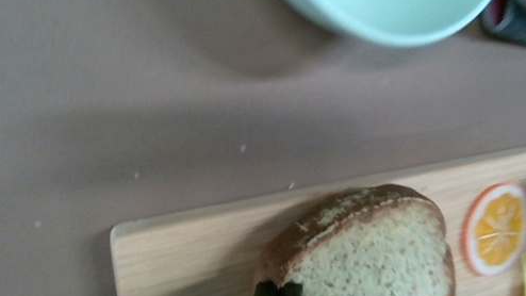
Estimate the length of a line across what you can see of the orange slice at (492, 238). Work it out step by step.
Actual size ≈ 5.7 cm
Edges: (484, 275), (506, 185)
Apparent size = sqrt((506 - 484)^2 + (275 - 185)^2) = 93 px
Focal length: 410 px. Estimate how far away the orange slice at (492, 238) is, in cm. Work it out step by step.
Distance = focal length * actual size / apparent size = 410 * 5.7 / 93 = 25.1 cm
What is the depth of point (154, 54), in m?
0.164
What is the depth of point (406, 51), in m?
0.220
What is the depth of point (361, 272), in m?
0.173
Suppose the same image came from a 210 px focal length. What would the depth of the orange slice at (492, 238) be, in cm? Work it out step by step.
Distance = focal length * actual size / apparent size = 210 * 5.7 / 93 = 12.9 cm
